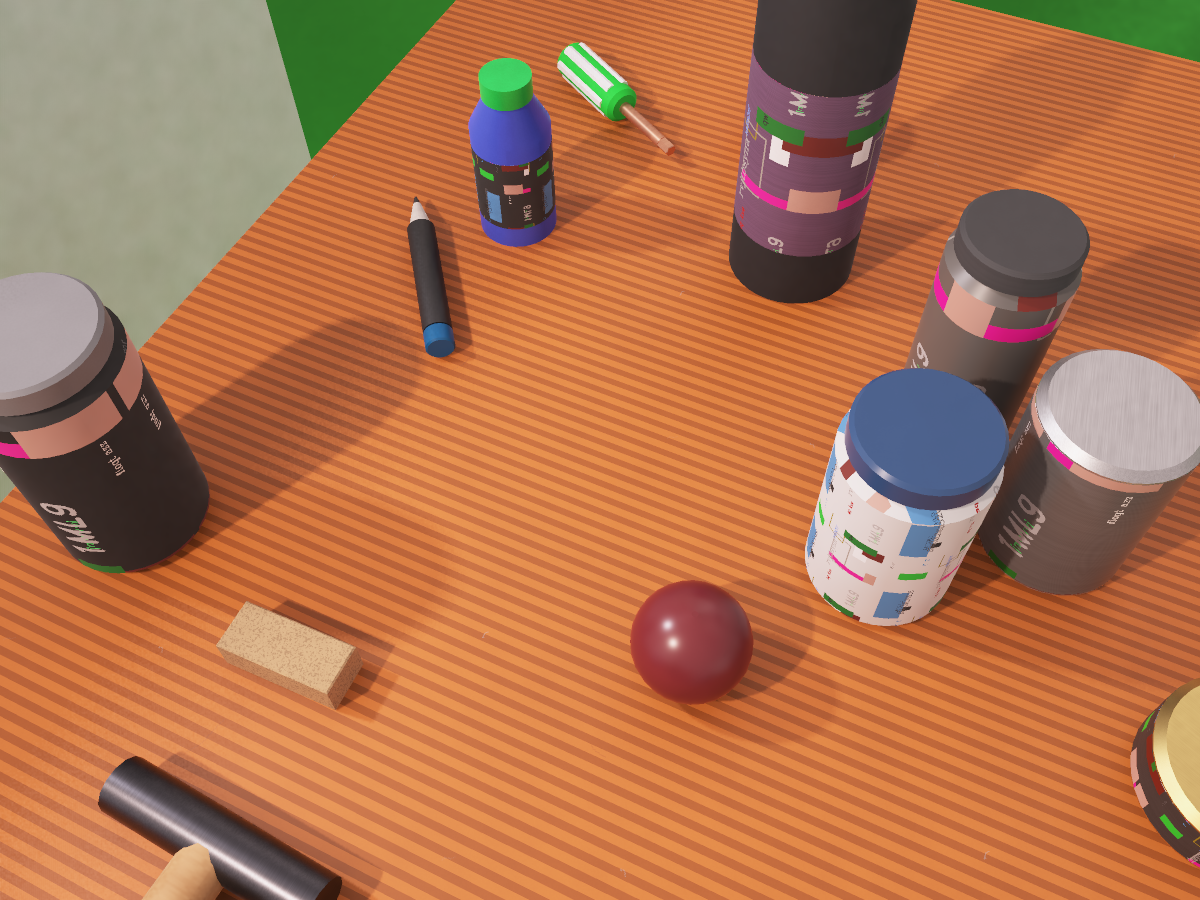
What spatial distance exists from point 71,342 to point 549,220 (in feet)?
1.036

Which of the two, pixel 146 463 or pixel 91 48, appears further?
pixel 91 48

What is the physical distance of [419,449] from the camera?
0.619 metres

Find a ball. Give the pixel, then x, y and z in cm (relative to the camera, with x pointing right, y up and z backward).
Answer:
(691, 642), at (4.0, -8.4, -49.3)

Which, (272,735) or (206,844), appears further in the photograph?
(272,735)

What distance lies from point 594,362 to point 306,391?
166mm

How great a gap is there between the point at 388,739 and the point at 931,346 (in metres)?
0.323

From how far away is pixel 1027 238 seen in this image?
504 mm

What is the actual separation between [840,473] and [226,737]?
30.8 centimetres

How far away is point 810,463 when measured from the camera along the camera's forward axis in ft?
2.003

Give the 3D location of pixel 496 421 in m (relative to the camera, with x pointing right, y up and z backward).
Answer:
(-0.058, 0.016, -0.629)

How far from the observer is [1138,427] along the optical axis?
487 millimetres

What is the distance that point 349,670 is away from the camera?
20.95 inches

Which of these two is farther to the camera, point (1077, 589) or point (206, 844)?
point (1077, 589)

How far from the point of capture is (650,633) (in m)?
0.501

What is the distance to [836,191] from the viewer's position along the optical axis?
0.605 meters

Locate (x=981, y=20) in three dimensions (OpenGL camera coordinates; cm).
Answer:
(28.3, 31.8, -83.3)

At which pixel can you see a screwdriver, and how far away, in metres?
(606, 90), 0.755 metres

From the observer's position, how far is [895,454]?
46.6cm
